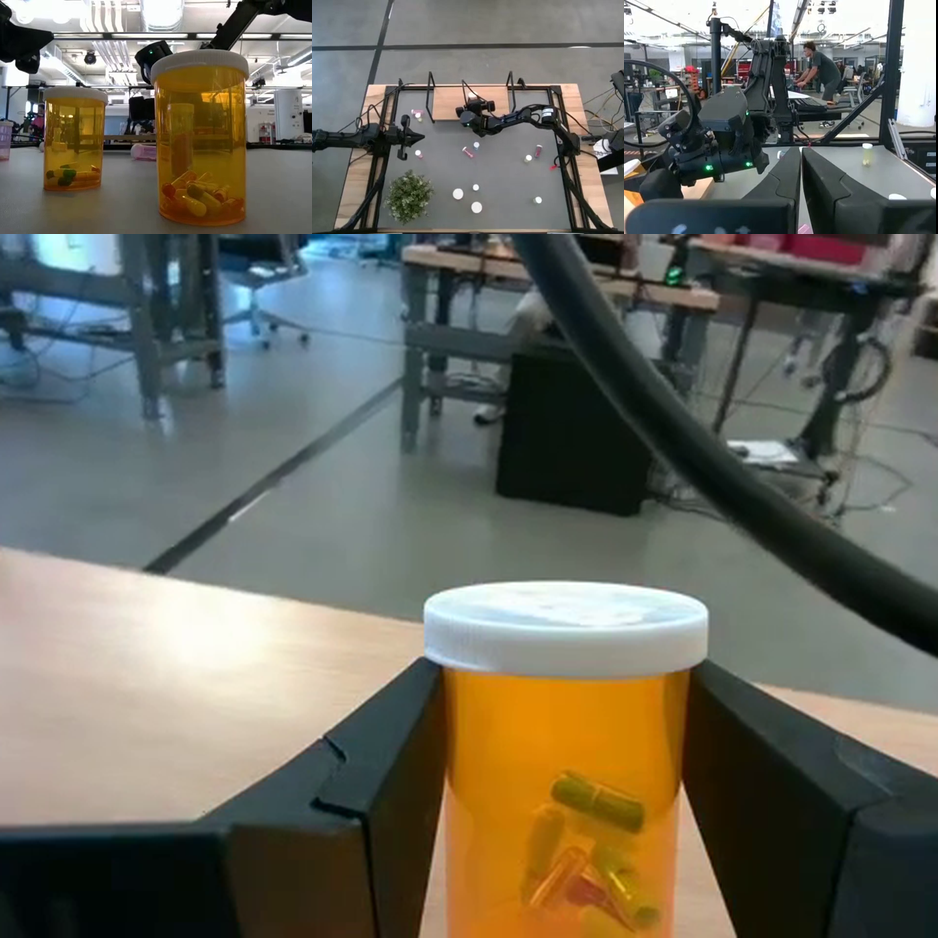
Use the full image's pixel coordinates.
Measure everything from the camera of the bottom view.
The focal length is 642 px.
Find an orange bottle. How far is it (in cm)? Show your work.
Location: (567, 753)
Opposite edges: (447, 759), (680, 759)
Apparent size = 680 - 447 = 233 px
Real size ~ 3.5 cm
Depth = focal length * real size / apparent size = 642 * 3.5 / 233 = 9.6 cm
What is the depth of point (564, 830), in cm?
8.9
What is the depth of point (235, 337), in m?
3.787
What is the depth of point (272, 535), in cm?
198.0
